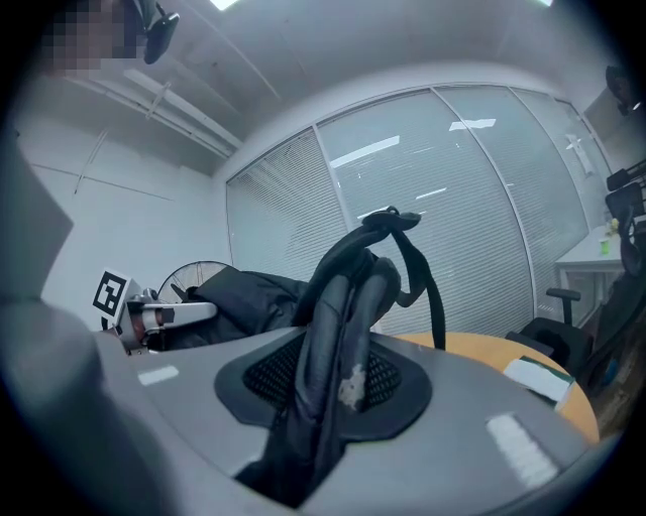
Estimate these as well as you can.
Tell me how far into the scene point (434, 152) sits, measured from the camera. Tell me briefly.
I'd say 74.8 cm.
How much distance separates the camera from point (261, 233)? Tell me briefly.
116.9 cm or so.
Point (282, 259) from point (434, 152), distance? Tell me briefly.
I get 127.9 cm.
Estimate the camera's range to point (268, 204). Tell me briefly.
Close to 116.5 cm.
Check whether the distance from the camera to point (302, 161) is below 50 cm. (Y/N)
N.
